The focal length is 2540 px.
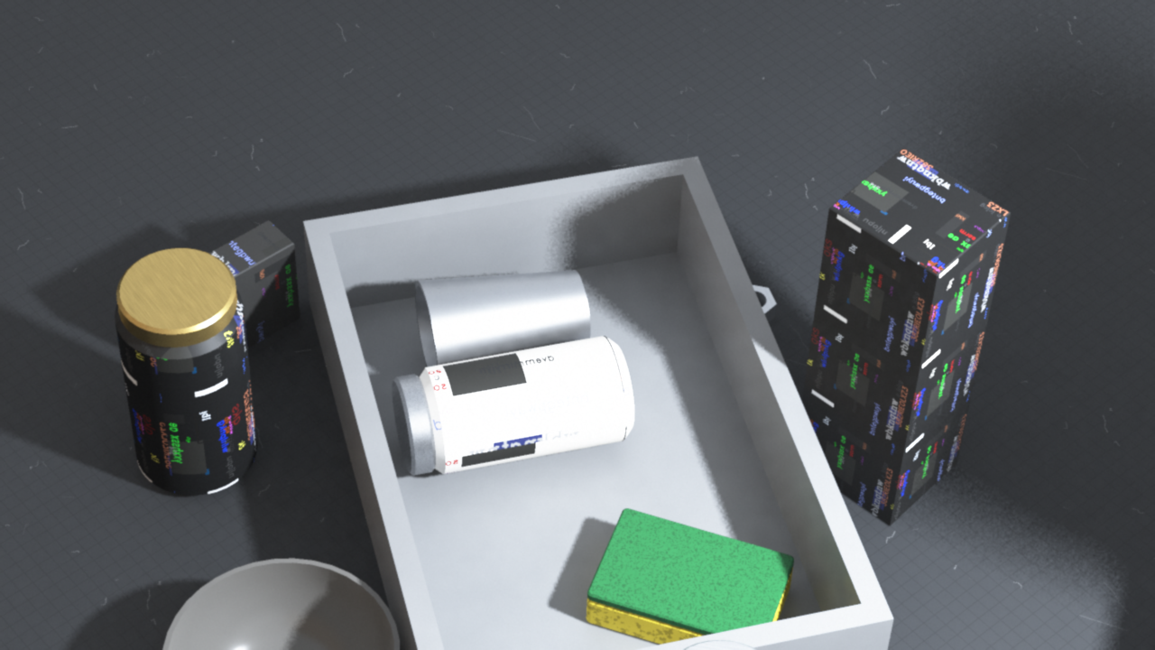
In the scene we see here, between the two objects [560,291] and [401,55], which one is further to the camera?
[401,55]

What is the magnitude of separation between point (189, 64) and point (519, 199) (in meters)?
0.32

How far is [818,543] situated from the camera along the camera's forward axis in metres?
1.48

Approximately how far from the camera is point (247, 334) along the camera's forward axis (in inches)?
63.72

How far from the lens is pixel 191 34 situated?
1832 mm

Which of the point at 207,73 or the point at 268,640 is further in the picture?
the point at 207,73

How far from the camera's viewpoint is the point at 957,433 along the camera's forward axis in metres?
1.55

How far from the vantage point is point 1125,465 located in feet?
5.19

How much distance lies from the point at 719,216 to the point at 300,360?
28.3 centimetres

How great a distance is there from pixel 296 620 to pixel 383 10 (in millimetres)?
561

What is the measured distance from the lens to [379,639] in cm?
143.8

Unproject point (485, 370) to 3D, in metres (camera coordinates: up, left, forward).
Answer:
(-0.027, 0.056, 1.530)

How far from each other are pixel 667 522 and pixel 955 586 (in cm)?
17.7

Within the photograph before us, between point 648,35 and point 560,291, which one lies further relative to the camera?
point 648,35

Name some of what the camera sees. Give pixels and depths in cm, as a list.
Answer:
- cup [499, 314]: 157.1 cm
- box [900, 329]: 143.0 cm

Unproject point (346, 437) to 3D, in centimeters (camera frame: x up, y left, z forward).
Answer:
(-7.0, 14.3, 157.2)

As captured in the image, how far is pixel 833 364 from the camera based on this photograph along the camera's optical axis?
1.49 m

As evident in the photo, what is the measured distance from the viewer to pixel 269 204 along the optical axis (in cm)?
171.7
